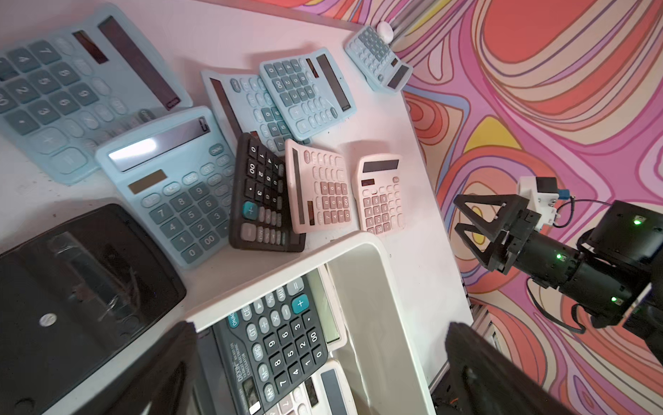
1. What distance is the dark calculator at column 264, row 192 from the camera at? Roughly is fine.
280 mm.
2. How far into the scene is the spot at column 360, row 251, counting from the camera? Roughly is fine.
272 mm.
3. Relative to the camera, is the spot at column 280, row 178 farther off than the spot at column 561, row 53? (Y/N)
N.
4. From the camera, how far is the spot at column 572, row 224? Roughly is fine.
462 mm.
